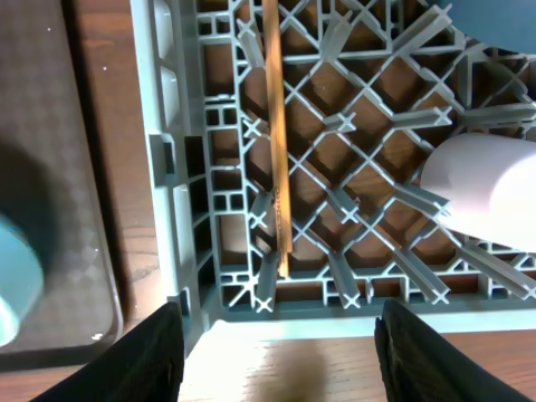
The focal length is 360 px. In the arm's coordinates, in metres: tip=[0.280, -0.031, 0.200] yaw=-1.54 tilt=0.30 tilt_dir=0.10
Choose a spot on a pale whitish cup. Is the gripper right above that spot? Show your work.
Pale whitish cup: at (519, 185)
Where the gripper would land: (281, 213)
Error right in the image ≈ 0.126 m
Error up in the image ≈ 0.030 m
Image right, in the arm's axes = (cos(yaw), sin(yaw)) = (cos(-1.54), sin(-1.54)) = (0.031, -1.000)
Image up, in the arm's axes = (-sin(yaw), cos(yaw)) = (1.000, 0.031)
Move = error right * image right + error up * image up = 0.126 * (0.031, -1.000) + 0.030 * (1.000, 0.031) = (0.034, -0.125) m
Target = tip + move = (0.280, -0.031) + (0.034, -0.125) = (0.314, -0.156) m
Distance to move = sqrt(0.034^2 + (-0.125)^2) = 0.130 m
Lined up (within 0.02 m)? 0.130 >= 0.02, so no
